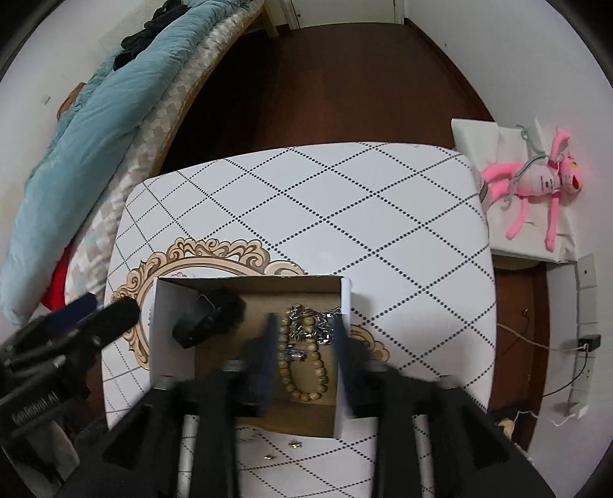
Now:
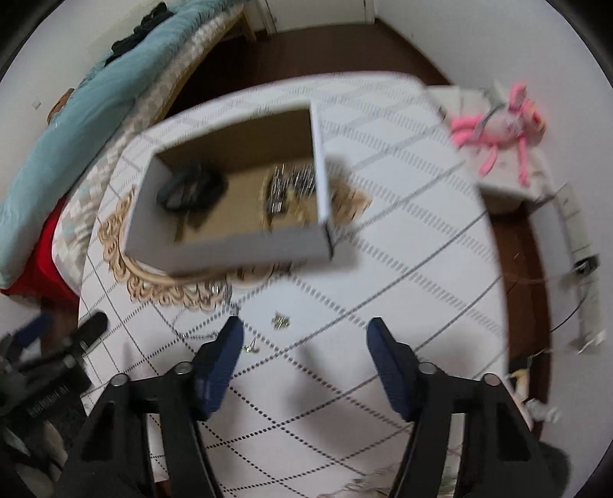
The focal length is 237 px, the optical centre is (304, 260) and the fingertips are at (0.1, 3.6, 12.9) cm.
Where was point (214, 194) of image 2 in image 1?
[232, 318]
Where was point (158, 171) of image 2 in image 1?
[171, 296]
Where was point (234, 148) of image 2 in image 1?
[254, 284]
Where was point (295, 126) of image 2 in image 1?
[324, 282]
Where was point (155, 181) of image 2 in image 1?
[169, 307]
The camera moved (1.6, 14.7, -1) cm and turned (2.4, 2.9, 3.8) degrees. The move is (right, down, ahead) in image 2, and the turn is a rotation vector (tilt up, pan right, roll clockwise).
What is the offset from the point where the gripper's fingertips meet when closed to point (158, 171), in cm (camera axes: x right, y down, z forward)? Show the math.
In image 1: (171, 296)
Lens distortion: too large to triangulate
Depth: about 20.5 cm
Right of the camera: about -15.7 cm
Down from the camera: about -9.5 cm
From the fingertips = (right, down, depth) - fingertips = (-15.7, -9.5, 20.5) - (0.1, 3.6, 12.9) = (-15.8, -13.1, 7.6) cm
Is that point where the fingertips would close? no
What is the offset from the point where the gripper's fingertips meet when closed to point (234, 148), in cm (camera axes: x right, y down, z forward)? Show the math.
In image 1: (254, 284)
Lens distortion: too large to triangulate
Depth: about 21.2 cm
Right of the camera: about -7.1 cm
Down from the camera: about -11.2 cm
From the fingertips = (right, down, depth) - fingertips = (-7.1, -11.2, 21.2) - (0.1, 3.6, 12.9) = (-7.2, -14.8, 8.3) cm
Is that point where the fingertips would close? no
